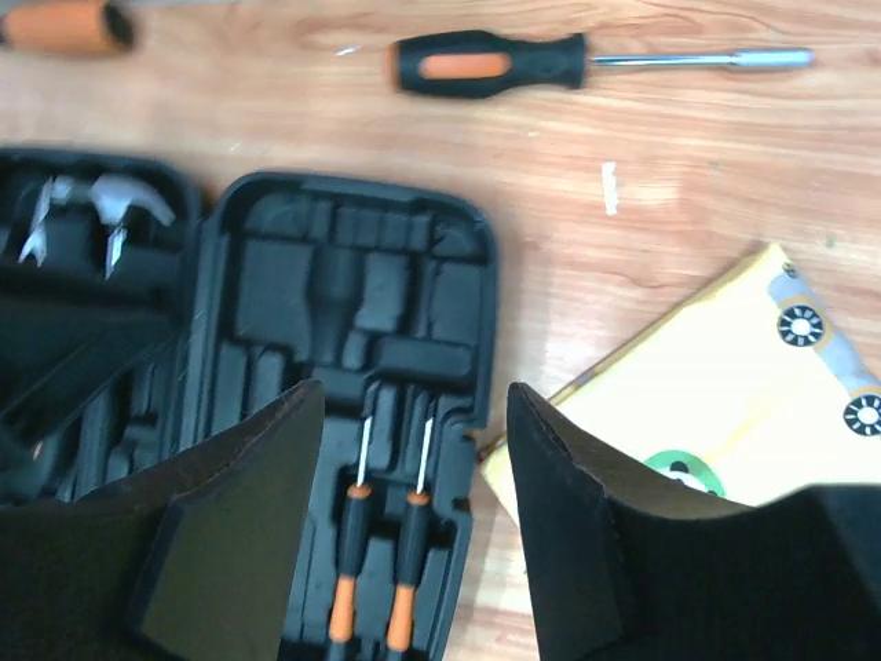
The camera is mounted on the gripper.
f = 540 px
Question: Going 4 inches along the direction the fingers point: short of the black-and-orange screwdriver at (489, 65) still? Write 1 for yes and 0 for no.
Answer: 1

